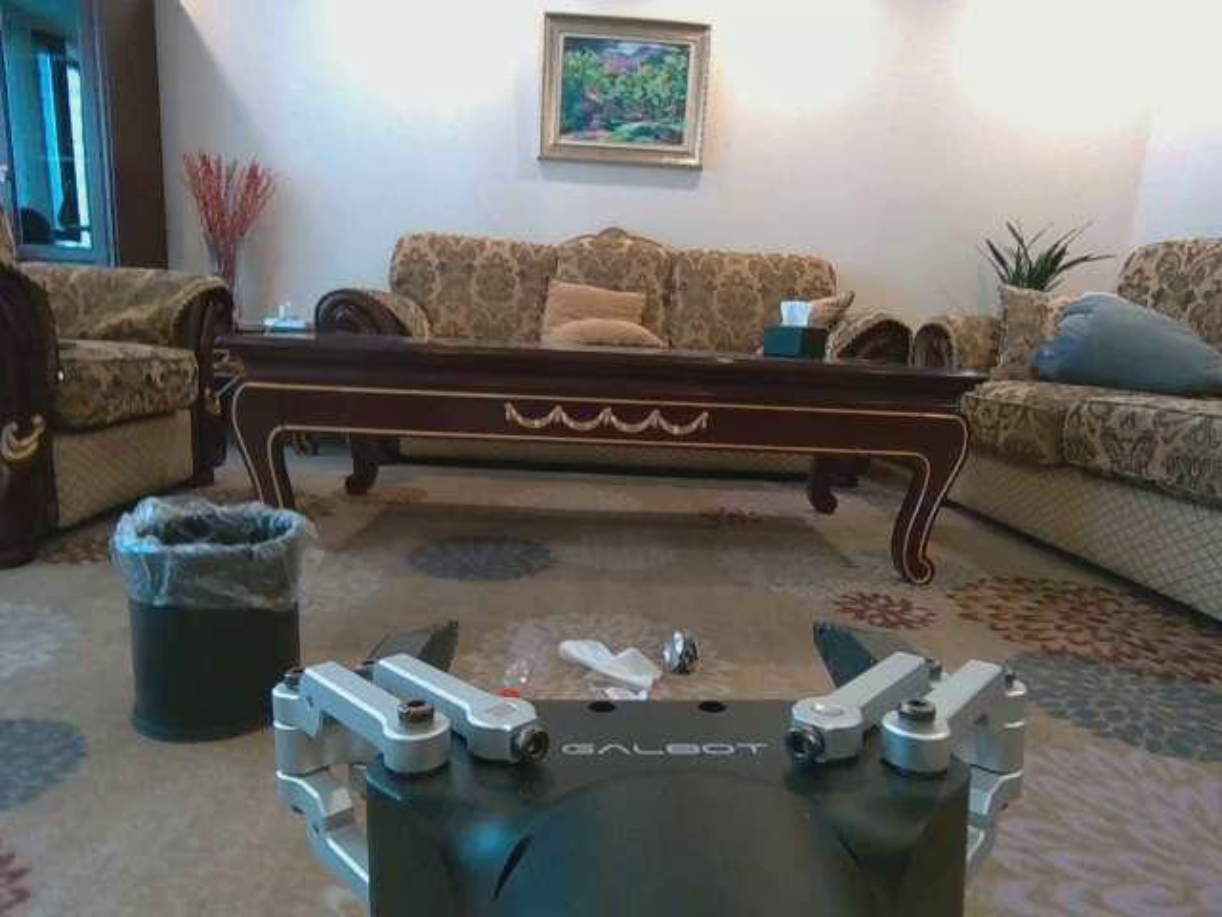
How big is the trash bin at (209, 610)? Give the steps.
True size ~ 32.4 cm
Edges: (204, 739), (214, 505)
Apparent size = sqrt((214 - 204)**2 + (739 - 505)**2) = 234 px
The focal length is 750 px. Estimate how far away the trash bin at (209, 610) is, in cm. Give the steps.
Depth = focal length * true size / apparent size = 750 * 32.4 / 234 = 103.8 cm
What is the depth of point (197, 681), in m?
0.983
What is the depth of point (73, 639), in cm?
128.1
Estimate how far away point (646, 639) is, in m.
1.398
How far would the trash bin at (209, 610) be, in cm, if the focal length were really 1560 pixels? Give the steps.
Depth = focal length * true size / apparent size = 1560 * 32.4 / 234 = 216.0 cm
